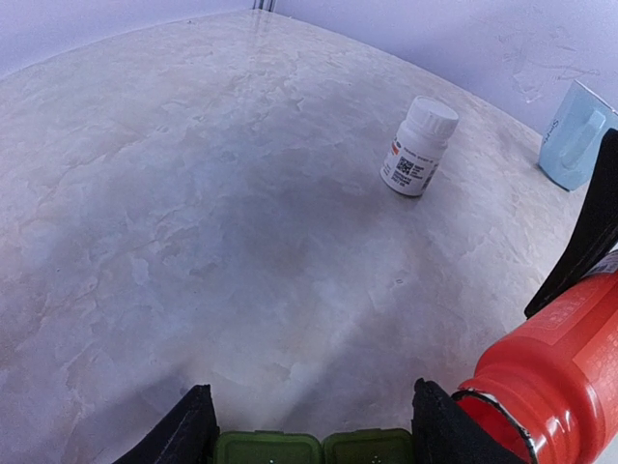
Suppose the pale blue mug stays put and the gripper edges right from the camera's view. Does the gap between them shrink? Yes
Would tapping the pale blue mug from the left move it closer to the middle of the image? No
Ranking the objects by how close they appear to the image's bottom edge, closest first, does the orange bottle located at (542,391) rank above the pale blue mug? Yes
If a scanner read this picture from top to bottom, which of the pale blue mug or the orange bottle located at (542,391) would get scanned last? The orange bottle
